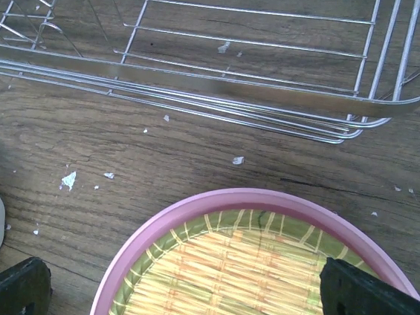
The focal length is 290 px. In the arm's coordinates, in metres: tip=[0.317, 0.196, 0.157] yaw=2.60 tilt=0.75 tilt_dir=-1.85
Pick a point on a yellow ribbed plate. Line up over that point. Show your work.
Yellow ribbed plate: at (242, 291)
Spot straight below the gripper: (222, 265)
Error right in the image ~ 0.012 m
Error up in the image ~ -0.015 m
Image right, in the arm's axes = (cos(yaw), sin(yaw)) = (cos(2.60), sin(2.60)) = (-0.857, 0.516)
Image up, in the arm's axes = (-sin(yaw), cos(yaw)) = (-0.516, -0.857)
Move = error right * image right + error up * image up = 0.012 * (-0.857, 0.516) + (-0.015) * (-0.516, -0.857) = (-0.003, 0.019) m
Target = tip + move = (0.317, 0.196) + (-0.003, 0.019) = (0.314, 0.215) m
Length of the move = sqrt((-0.003)**2 + 0.019**2) = 0.019 m
Already lined up (within 0.02 m)? 0.019 < 0.02, so yes
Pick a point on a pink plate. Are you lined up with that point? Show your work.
Pink plate: at (242, 198)
Spot straight below the gripper: (222, 265)
Error right in the image ~ 0.015 m
Error up in the image ~ 0.043 m
Image right, in the arm's axes = (cos(yaw), sin(yaw)) = (cos(2.60), sin(2.60)) = (-0.857, 0.516)
Image up, in the arm's axes = (-sin(yaw), cos(yaw)) = (-0.516, -0.857)
Move = error right * image right + error up * image up = 0.015 * (-0.857, 0.516) + 0.043 * (-0.516, -0.857) = (-0.035, -0.029) m
Target = tip + move = (0.317, 0.196) + (-0.035, -0.029) = (0.282, 0.167) m
Length of the move = sqrt((-0.035)**2 + (-0.029)**2) = 0.045 m
Lined up (within 0.02 m)? 0.045 >= 0.02, so no
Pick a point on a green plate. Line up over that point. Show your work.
Green plate: at (143, 265)
Spot straight below the gripper: (222, 265)
Error right in the image ~ -0.051 m
Error up in the image ~ 0.001 m
Image right, in the arm's axes = (cos(yaw), sin(yaw)) = (cos(2.60), sin(2.60)) = (-0.857, 0.516)
Image up, in the arm's axes = (-sin(yaw), cos(yaw)) = (-0.516, -0.857)
Move = error right * image right + error up * image up = -0.051 * (-0.857, 0.516) + 0.001 * (-0.516, -0.857) = (0.043, -0.027) m
Target = tip + move = (0.317, 0.196) + (0.043, -0.027) = (0.360, 0.169) m
Length of the move = sqrt(0.043**2 + (-0.027)**2) = 0.051 m
Already lined up (within 0.02 m)? 0.051 >= 0.02, so no
